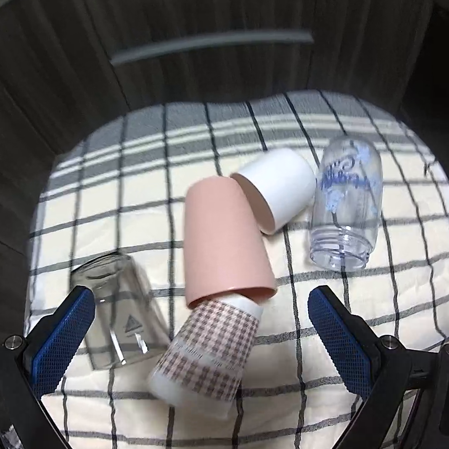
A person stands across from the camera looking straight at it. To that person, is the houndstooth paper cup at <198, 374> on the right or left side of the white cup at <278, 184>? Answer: right
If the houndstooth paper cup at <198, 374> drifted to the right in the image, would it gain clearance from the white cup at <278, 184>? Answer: no
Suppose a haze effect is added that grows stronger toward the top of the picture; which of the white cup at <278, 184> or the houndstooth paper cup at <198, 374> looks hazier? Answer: the white cup
